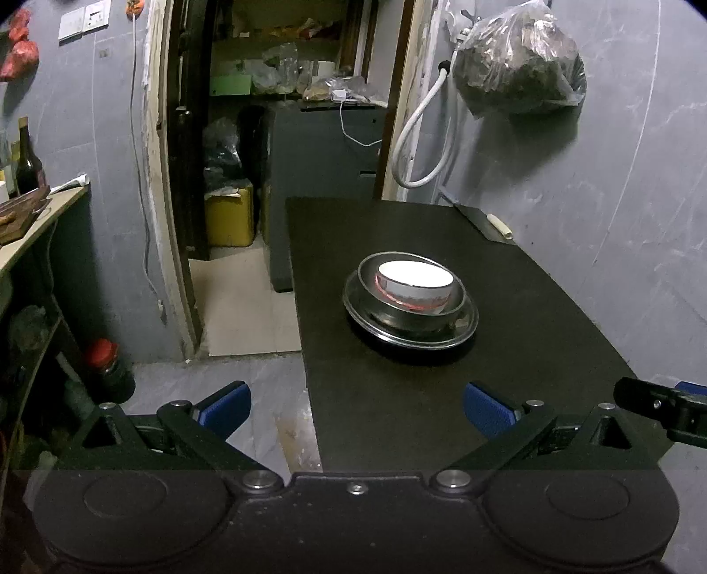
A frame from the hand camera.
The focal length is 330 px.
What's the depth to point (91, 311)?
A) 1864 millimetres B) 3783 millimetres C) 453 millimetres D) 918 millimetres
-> D) 918 millimetres
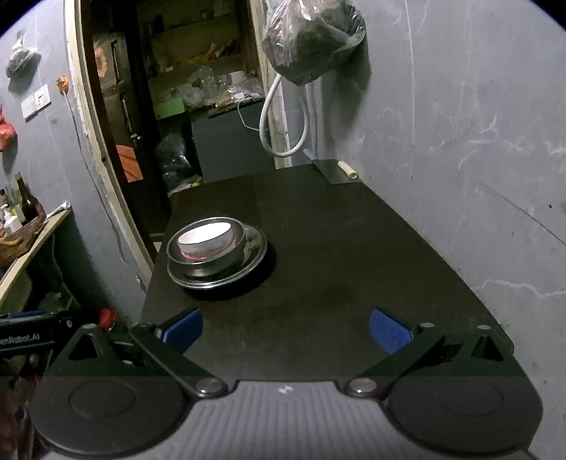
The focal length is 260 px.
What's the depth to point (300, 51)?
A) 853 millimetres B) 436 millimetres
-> B) 436 millimetres
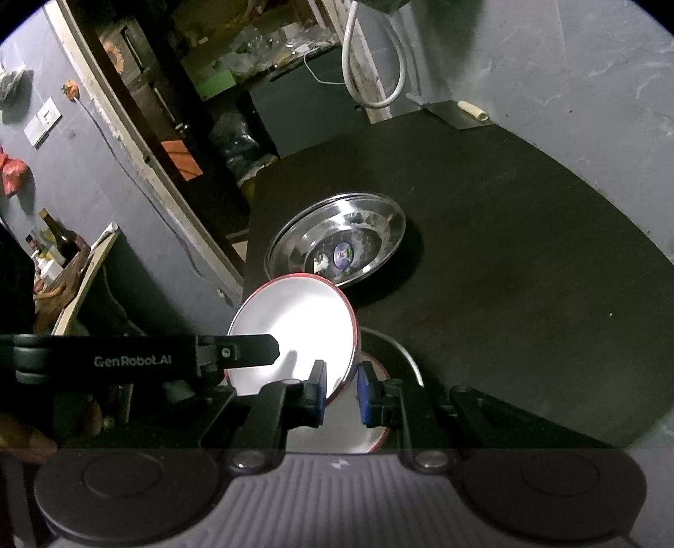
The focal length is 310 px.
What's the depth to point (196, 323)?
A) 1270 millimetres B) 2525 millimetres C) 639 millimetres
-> A) 1270 millimetres
